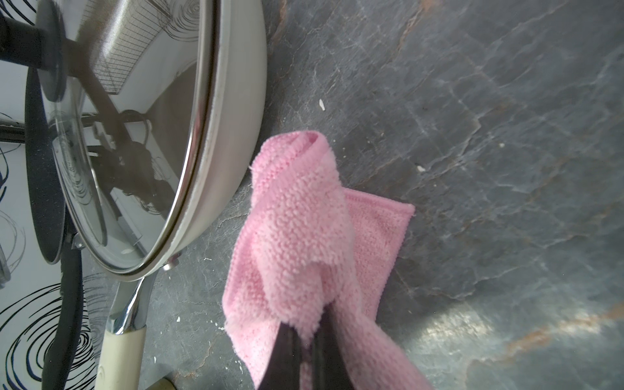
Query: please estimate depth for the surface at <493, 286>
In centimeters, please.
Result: roughly 11.5 cm
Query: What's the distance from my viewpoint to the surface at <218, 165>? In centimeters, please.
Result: roughly 11.6 cm
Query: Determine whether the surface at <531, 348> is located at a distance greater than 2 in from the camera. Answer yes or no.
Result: yes
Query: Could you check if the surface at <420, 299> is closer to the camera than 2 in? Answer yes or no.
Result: no
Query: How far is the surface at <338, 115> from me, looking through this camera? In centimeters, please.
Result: roughly 15.8 cm
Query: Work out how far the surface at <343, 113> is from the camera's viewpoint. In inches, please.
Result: roughly 6.2 in
